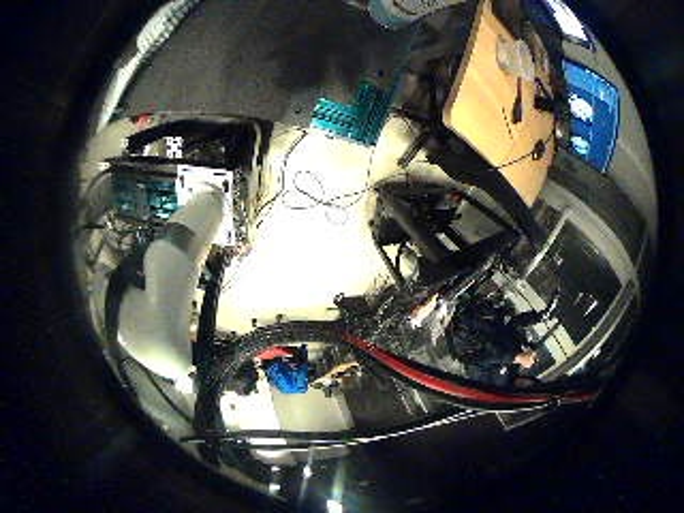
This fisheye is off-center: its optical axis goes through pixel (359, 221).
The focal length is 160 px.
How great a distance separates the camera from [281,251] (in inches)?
50.51

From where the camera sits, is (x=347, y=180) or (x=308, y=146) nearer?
(x=308, y=146)

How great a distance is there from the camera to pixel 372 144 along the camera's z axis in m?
0.255

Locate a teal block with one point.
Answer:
(349, 112)

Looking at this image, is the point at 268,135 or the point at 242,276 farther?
the point at 242,276

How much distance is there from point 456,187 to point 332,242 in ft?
4.548

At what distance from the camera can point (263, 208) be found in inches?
40.21

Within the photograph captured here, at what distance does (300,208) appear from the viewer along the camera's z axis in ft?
3.672

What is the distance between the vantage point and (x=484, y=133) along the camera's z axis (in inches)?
12.79

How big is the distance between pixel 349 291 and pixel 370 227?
3.560 ft

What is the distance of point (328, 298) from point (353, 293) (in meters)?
0.355

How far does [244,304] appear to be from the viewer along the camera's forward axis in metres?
1.485

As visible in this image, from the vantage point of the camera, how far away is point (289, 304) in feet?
5.721

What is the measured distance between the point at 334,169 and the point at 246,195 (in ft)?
1.927

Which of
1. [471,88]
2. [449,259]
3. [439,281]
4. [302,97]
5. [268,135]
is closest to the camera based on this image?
[302,97]

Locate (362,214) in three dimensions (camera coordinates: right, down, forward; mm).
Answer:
(-22, -16, 1366)

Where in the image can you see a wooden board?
(496, 95)

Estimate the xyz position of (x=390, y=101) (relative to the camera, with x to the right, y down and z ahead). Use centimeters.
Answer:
(4.0, -18.5, 22.4)

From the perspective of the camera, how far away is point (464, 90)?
0.244m
